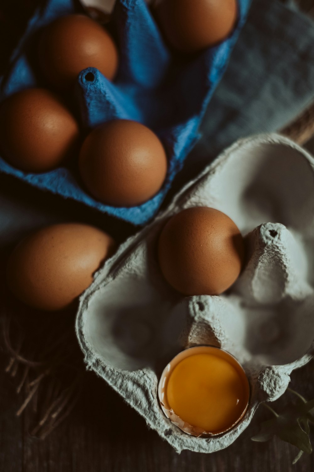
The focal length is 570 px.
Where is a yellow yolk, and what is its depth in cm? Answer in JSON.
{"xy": [208, 389], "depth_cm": 26.8}
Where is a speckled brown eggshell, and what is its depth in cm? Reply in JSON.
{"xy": [56, 263], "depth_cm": 28.2}
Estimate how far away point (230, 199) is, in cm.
31.2
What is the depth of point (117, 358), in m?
0.293
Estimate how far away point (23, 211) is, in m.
0.324
